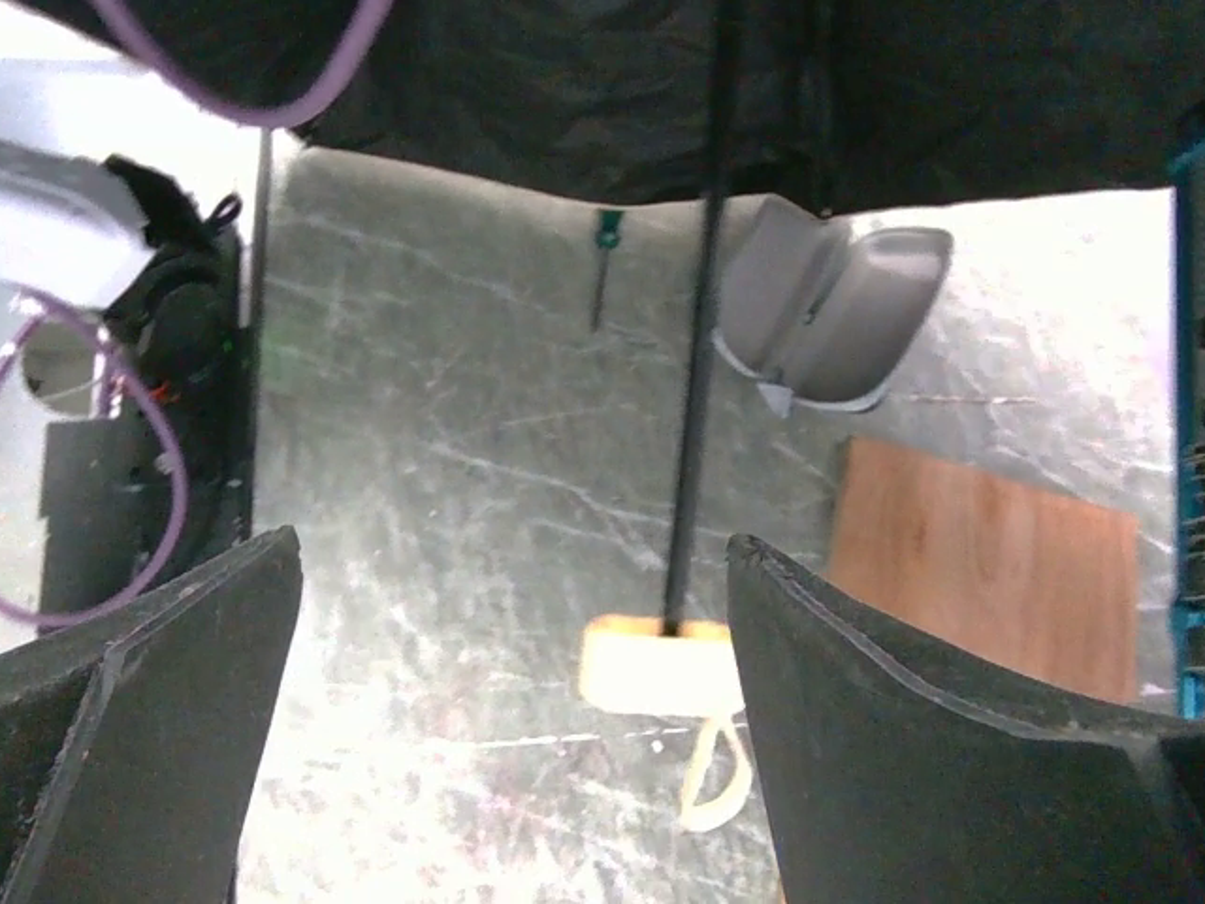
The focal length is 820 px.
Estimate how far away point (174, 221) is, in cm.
44.7
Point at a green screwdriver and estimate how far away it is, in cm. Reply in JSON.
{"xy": [610, 217], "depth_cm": 63.3}
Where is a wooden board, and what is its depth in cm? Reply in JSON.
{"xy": [993, 560], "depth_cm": 57.2}
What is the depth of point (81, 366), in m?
0.552
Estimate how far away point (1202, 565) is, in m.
0.266
